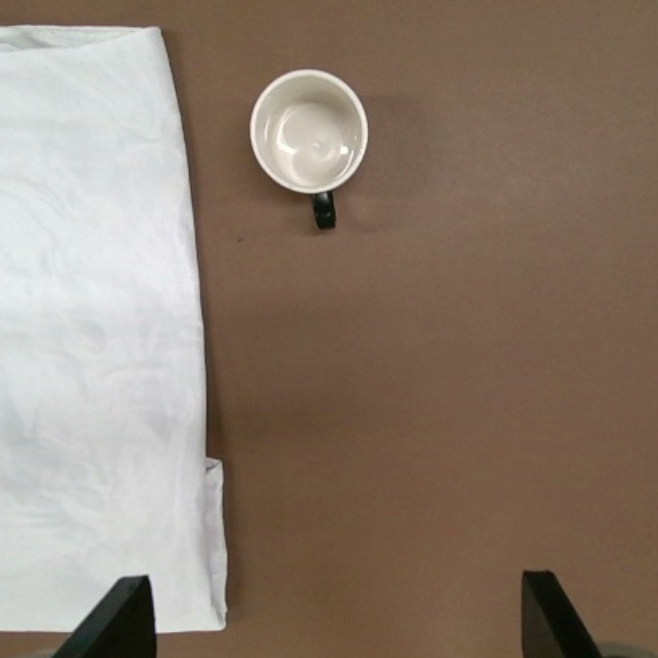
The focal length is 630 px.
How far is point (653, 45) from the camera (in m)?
0.558
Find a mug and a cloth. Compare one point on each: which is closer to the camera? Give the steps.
Mug: at (308, 124), depth: about 57.3 cm
Cloth: at (37, 471), depth: about 63.1 cm
Compare the depths: 57.3 < 63.1
Closer to the camera: mug
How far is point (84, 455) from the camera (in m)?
0.628
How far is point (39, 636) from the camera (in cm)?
67.0
